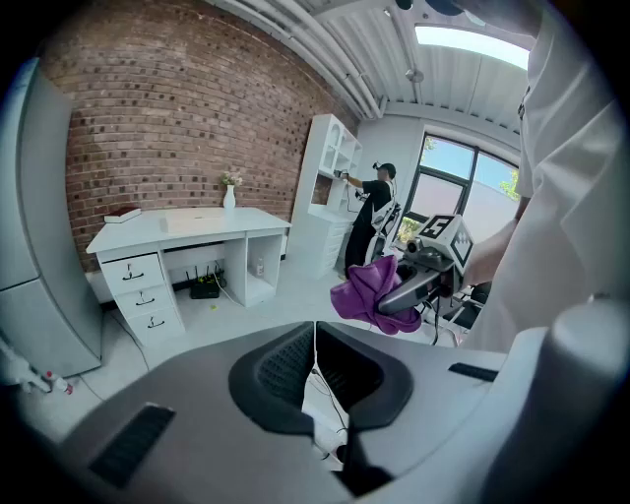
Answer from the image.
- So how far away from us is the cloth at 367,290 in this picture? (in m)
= 0.20
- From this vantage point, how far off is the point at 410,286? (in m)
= 0.18
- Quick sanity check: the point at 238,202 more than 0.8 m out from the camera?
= yes
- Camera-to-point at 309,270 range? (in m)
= 1.94
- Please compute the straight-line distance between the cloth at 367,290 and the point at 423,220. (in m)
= 2.99
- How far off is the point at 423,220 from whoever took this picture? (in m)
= 2.41
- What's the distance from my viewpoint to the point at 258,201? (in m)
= 1.53
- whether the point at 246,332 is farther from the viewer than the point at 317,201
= no
